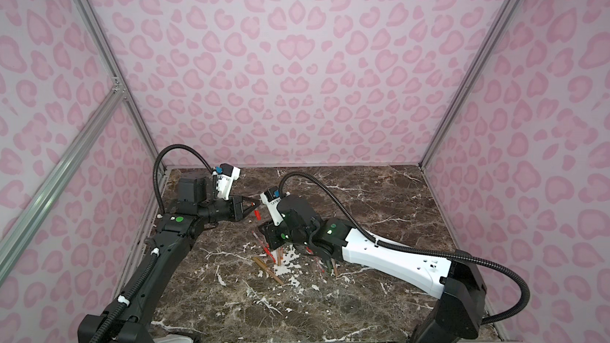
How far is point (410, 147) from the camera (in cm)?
120.1
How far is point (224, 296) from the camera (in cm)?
87.2
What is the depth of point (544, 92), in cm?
71.4
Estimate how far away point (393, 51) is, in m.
0.898
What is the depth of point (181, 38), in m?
0.862
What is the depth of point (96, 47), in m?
0.837
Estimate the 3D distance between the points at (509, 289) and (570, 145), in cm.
43.9
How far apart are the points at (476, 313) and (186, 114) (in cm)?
104.3
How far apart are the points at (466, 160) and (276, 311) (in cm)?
86.2
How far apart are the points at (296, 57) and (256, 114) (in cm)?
26.2
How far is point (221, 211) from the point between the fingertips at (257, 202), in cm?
12.5
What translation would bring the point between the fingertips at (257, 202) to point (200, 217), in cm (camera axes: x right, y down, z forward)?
-11.6, 2.6, -15.6
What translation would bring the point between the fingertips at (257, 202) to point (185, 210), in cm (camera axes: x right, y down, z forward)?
-14.9, 1.0, -15.2
